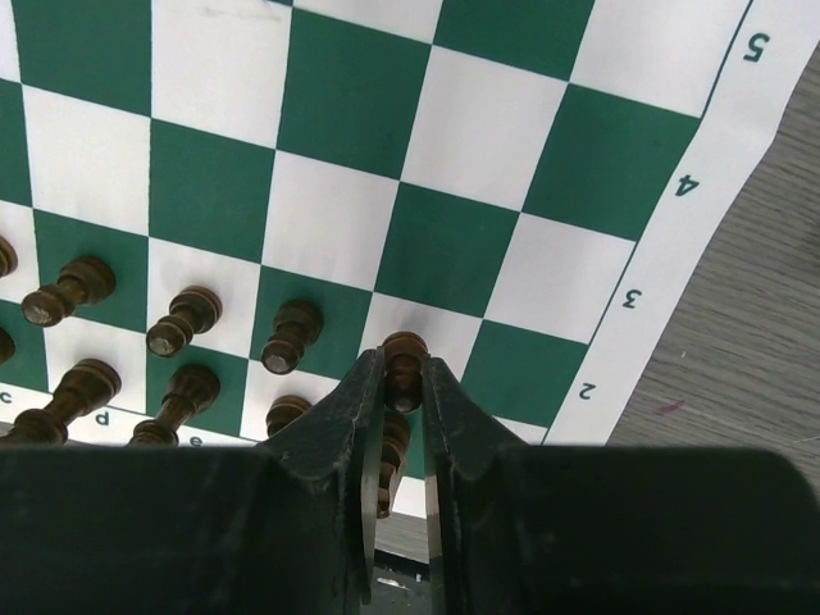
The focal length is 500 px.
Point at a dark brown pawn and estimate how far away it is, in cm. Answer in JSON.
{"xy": [86, 281], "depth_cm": 15.6}
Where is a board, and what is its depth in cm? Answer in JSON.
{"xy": [493, 178], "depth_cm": 14.4}
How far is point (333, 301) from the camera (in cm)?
16.5
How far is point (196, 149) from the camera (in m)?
0.146
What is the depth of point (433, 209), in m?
0.150
